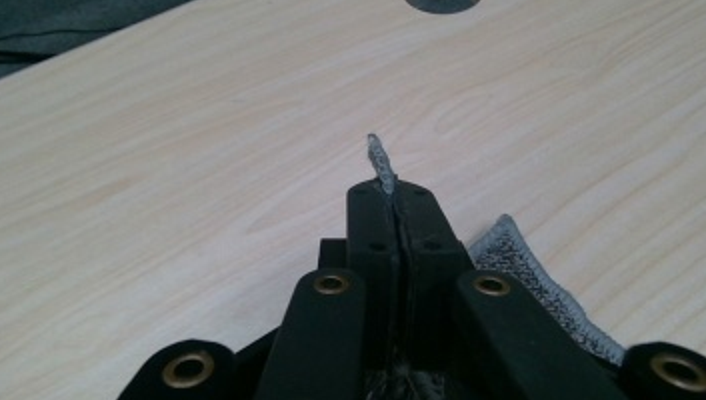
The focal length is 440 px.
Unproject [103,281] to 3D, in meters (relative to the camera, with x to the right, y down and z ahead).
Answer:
(-0.104, 0.034, 0.180)

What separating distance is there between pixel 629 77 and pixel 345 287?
219 mm

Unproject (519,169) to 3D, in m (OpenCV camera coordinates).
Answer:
(0.075, -0.014, 0.196)

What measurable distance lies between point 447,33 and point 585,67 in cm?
7.5

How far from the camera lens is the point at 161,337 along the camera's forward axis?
6.56 inches

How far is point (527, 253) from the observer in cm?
17.0

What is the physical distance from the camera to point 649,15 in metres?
0.242

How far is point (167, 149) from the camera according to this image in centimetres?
21.4

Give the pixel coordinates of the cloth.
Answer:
[529, 279]

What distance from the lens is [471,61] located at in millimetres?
232

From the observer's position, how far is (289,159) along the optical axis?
0.677 feet

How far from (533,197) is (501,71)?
77 mm

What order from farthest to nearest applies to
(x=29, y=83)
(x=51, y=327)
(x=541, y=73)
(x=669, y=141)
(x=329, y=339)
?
(x=29, y=83) > (x=541, y=73) > (x=669, y=141) > (x=51, y=327) > (x=329, y=339)

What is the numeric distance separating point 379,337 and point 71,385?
0.464ft

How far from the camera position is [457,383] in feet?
0.251

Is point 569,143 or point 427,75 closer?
point 569,143

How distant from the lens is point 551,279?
16.6 cm

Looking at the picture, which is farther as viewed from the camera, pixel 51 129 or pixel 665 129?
pixel 51 129
